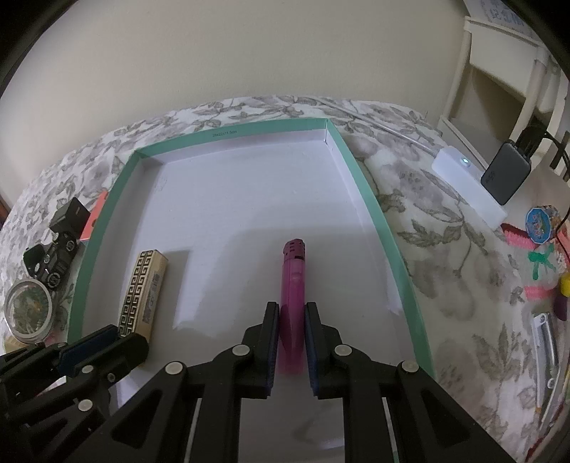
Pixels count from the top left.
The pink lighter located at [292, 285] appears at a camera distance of 4.8 inches.
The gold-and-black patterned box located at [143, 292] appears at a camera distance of 4.8 inches.
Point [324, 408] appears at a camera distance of 4.0 inches.
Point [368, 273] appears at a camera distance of 5.7 inches.
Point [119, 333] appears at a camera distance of 4.1 inches.
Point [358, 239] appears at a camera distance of 6.3 inches.
